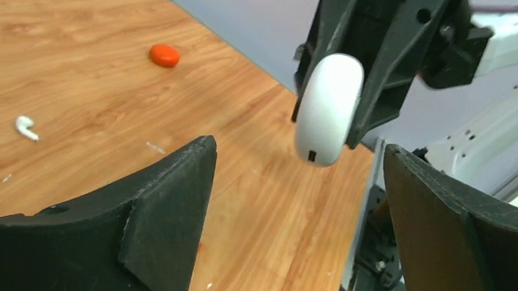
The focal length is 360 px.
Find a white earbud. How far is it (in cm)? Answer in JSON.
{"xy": [23, 124], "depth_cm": 37.5}
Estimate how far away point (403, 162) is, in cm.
11.8
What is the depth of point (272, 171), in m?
0.551
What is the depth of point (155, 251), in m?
0.094
